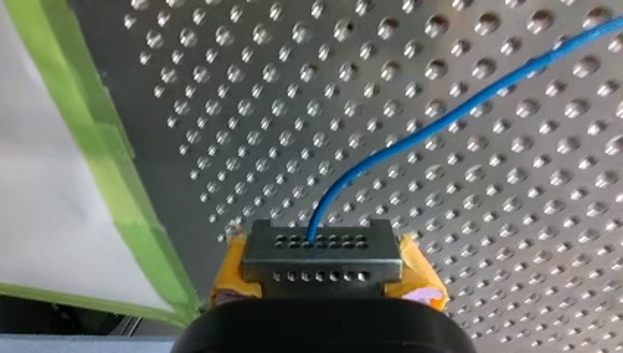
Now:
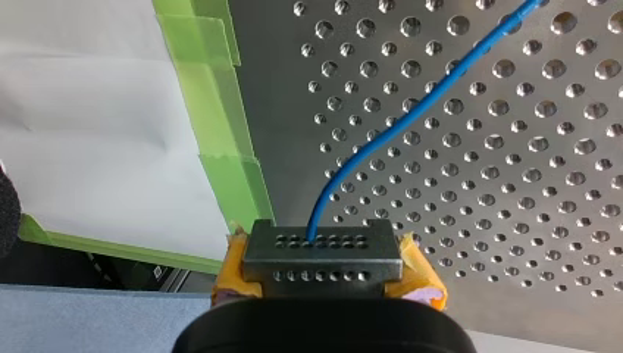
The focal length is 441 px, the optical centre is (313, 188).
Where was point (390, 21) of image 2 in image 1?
[238, 132]
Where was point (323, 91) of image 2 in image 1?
[202, 178]
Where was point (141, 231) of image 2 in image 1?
[76, 282]
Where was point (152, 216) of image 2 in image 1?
[83, 270]
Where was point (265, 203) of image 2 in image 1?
[174, 261]
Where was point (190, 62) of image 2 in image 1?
[94, 153]
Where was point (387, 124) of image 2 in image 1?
[255, 202]
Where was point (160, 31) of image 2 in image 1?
[68, 130]
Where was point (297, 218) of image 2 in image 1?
[203, 272]
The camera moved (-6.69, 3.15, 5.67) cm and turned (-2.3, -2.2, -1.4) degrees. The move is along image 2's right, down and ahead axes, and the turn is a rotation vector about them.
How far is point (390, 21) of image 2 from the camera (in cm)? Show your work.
In image 1: (238, 132)
Lens distortion: small
With the camera's turn undone = (238, 132) rotated by (2.3, 2.2, 1.4) degrees = (257, 113)
Disparity in x = 257 - 390 = -133 px
Pixels from centre = 257 - 313 = -56 px
Depth = (focal length × move right - pixels from centre × move ahead) / disparity = (441 × (-6.69) - (-56) × 5.67) / (-133) = (-2950.29 - (-317.52)) / (-133) = -2632.77 / (-133) = 19.8 cm
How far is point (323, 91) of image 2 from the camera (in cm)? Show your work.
In image 1: (202, 178)
Lens distortion: small
With the camera's turn undone = (202, 178) rotated by (2.3, 2.2, 1.4) degrees = (220, 158)
Disparity in x = 220 - 323 = -103 px
Pixels from centre = 220 - 313 = -93 px
Depth = (focal length × move right - pixels from centre × move ahead) / disparity = (441 × (-6.69) - (-93) × 5.67) / (-103) = (-2950.29 - (-527.31)) / (-103) = -2422.98 / (-103) = 23.5 cm
